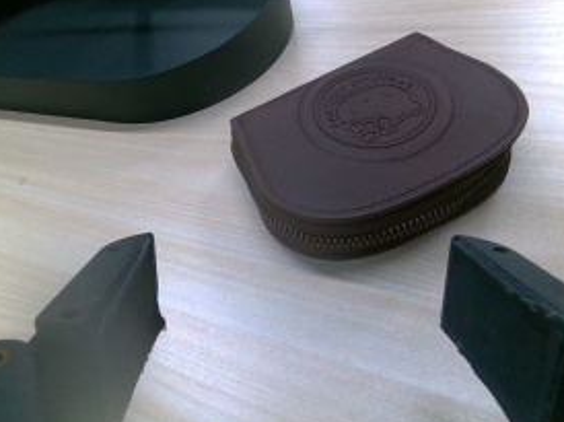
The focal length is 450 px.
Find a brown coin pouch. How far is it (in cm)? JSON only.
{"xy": [371, 153], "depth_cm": 16.2}
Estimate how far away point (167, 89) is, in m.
0.232
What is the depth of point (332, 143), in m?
0.170
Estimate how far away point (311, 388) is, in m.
0.145
